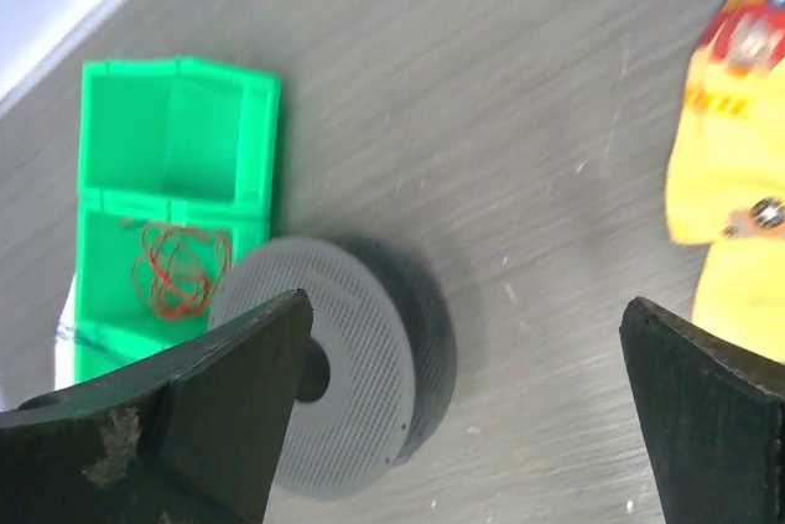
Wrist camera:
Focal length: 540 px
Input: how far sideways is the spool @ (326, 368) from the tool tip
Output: The left/right gap between the gripper fingers and the spool @ (326, 368) measures 4.1 inches to the left.
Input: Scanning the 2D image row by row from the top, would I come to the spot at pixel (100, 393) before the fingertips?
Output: No.
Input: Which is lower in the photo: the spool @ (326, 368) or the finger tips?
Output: The spool @ (326, 368) is lower in the photo.
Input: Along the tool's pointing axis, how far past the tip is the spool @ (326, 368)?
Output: Counting only the direction the gripper points, the spool @ (326, 368) is ahead of the jaw tips by 4.0 inches.
